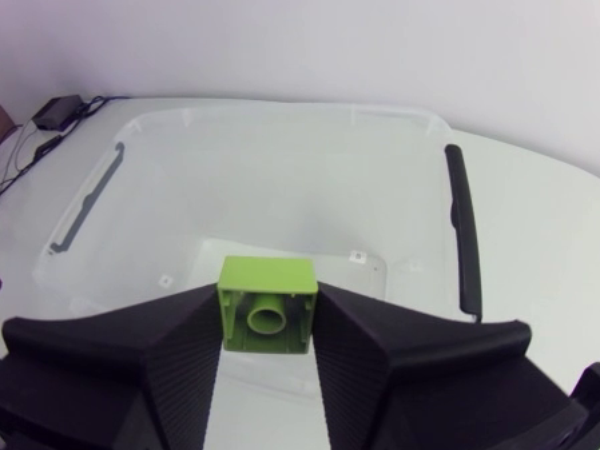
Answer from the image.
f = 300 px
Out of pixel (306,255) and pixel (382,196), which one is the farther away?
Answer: Out of pixel (306,255) and pixel (382,196), the one further from the camera is pixel (306,255).
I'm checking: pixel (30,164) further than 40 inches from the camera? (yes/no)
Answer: no
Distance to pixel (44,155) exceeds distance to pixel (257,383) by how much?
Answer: The additional distance from the camera to pixel (44,155), beyond pixel (257,383), is 13.4 inches.
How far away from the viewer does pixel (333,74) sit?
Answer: Along the camera's viewing axis, pixel (333,74) is 17.8 inches out.
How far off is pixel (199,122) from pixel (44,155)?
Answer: A string stretched from pixel (44,155) to pixel (199,122) would measure 28.8 inches.
